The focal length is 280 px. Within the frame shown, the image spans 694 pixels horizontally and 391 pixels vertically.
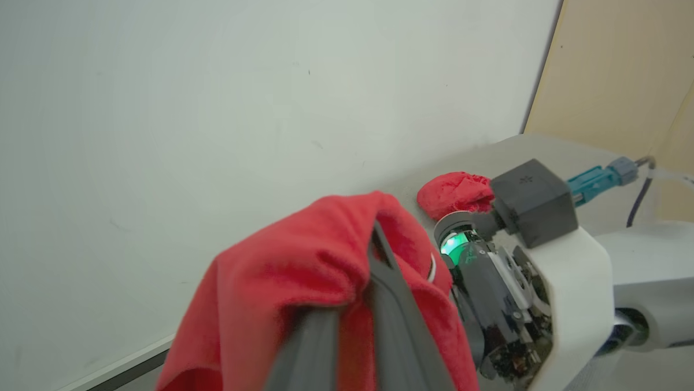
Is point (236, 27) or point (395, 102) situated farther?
point (395, 102)

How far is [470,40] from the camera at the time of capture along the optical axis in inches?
38.32

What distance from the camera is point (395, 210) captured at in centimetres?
11.0

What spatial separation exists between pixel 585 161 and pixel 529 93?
902mm

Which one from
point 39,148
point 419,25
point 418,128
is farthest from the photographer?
point 418,128

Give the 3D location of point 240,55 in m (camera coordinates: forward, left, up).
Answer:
(0.513, 0.192, 0.254)

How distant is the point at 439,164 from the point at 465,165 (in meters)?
0.074

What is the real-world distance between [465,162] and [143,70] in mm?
780

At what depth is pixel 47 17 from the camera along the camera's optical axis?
335 millimetres

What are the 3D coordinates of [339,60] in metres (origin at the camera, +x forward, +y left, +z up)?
(0.655, 0.018, 0.311)

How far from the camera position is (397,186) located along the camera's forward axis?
71.7cm

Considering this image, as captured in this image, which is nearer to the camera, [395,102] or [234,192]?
[234,192]

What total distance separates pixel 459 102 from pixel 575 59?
2.323 feet

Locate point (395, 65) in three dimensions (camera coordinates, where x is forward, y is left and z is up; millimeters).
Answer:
(779, -134, 357)

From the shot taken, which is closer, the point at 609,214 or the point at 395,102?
the point at 609,214

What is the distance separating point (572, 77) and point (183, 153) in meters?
1.637

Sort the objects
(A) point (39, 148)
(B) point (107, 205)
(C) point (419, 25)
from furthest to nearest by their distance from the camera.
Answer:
(C) point (419, 25), (B) point (107, 205), (A) point (39, 148)

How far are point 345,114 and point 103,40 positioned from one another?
481 millimetres

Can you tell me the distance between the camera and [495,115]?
1330 millimetres

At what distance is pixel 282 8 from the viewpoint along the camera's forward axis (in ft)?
1.744

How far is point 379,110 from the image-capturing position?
80.2cm

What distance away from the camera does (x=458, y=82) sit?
1025 mm

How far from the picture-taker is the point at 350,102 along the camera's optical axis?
724 millimetres
